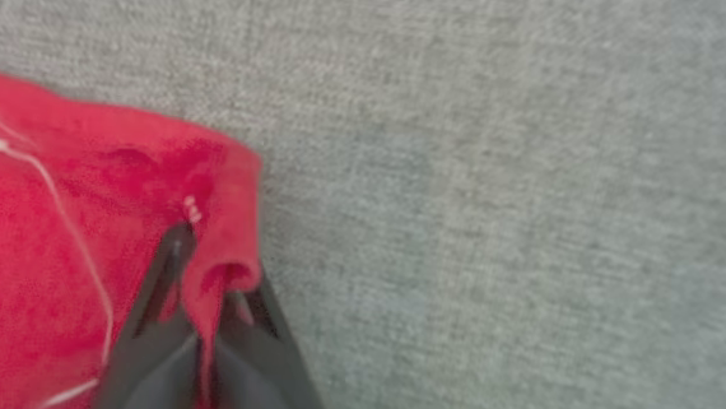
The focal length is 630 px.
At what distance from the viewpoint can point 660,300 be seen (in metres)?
0.101

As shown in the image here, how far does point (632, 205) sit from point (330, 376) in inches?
1.91

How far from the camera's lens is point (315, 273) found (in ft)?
0.315

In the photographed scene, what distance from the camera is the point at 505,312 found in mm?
99

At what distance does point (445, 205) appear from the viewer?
0.319ft

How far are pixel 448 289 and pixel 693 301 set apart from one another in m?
0.032

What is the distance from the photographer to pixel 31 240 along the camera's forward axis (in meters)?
0.090

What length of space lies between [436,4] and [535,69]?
0.016 meters

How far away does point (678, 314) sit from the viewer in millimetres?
101

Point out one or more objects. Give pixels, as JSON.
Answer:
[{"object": "loose white thread", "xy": [31, 162]}]

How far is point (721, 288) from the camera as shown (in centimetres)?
10.1

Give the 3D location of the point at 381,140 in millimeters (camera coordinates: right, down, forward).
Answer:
(2, -9, 96)

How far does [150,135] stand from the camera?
8.9cm

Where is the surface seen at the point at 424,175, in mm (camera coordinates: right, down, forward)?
(8, -4, 97)

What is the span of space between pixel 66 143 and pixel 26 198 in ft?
0.037
